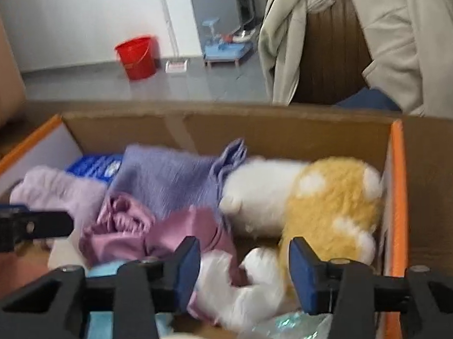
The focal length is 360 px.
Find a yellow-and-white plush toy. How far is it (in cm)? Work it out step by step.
Location: (335, 202)
Opposite edges: (285, 215), (376, 227)
Apparent span = √((376 - 285)² + (227 - 215)²) = 92 px
True span ≈ 5.5 cm
Depth = focal length × true span / apparent span = 360 × 5.5 / 92 = 21.5 cm
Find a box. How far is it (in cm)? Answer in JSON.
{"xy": [310, 134], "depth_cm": 26.3}
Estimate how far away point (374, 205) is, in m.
0.207
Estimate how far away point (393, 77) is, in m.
0.772
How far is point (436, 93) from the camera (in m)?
0.738
